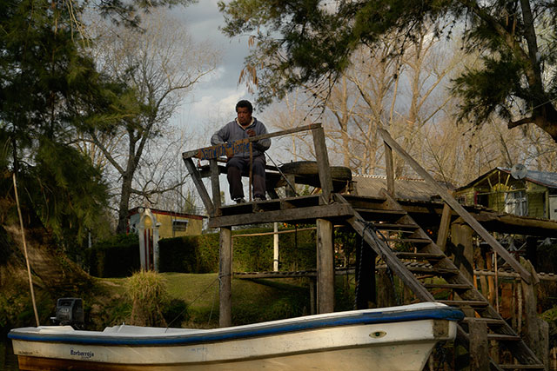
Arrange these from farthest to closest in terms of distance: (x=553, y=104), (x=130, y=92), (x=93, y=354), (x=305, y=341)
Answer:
(x=130, y=92)
(x=553, y=104)
(x=93, y=354)
(x=305, y=341)

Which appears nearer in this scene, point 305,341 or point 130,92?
point 305,341

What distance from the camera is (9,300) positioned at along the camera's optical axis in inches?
646

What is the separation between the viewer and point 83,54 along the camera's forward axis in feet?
45.8

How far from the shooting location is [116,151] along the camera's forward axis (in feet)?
114

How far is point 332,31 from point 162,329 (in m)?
6.42

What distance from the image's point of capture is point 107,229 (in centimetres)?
1421

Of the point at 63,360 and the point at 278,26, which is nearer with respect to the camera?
the point at 63,360

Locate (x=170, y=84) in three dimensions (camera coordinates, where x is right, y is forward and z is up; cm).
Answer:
(-536, 3241, 500)

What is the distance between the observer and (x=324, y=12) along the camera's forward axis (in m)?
12.8

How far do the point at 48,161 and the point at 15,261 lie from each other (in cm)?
552

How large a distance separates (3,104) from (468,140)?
2648cm

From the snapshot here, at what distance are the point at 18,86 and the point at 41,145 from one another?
4.30 feet

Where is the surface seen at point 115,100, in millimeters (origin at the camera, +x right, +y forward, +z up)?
(-3562, 14289, 1862)

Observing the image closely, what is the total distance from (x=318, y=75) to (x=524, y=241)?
40.4ft

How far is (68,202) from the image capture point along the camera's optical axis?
13641mm

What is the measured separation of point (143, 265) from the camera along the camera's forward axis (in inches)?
703

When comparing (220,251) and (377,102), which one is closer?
(220,251)

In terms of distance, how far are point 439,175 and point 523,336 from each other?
2200cm

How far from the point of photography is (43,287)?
53.4 ft

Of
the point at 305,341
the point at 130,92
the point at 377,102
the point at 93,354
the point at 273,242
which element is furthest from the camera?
the point at 377,102

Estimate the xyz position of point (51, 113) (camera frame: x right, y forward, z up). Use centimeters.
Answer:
(-474, 1369, 151)

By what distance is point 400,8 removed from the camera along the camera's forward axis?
11500 mm
